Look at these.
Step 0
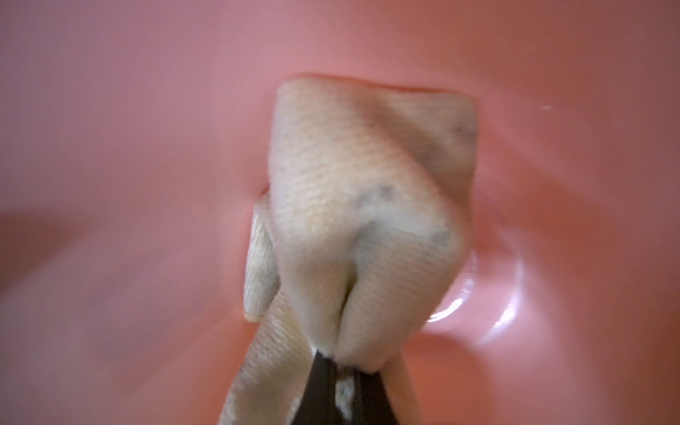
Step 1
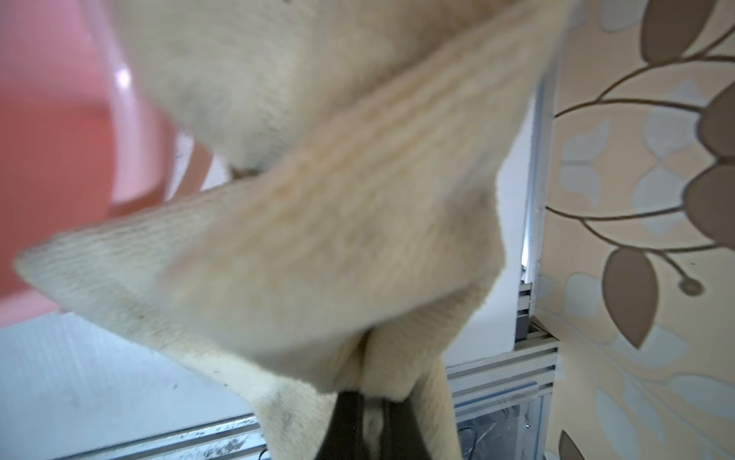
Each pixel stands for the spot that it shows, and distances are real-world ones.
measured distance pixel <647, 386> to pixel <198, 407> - 51 cm
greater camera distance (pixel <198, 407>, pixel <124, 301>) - pixel <198, 407>
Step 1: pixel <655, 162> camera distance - 28 cm
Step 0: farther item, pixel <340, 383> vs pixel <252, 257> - pixel <252, 257>
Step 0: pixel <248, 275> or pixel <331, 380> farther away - pixel <248, 275>
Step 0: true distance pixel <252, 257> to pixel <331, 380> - 8 cm
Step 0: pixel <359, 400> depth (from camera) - 7 cm
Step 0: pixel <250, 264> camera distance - 13 cm
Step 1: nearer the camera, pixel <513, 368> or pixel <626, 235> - pixel <626, 235>
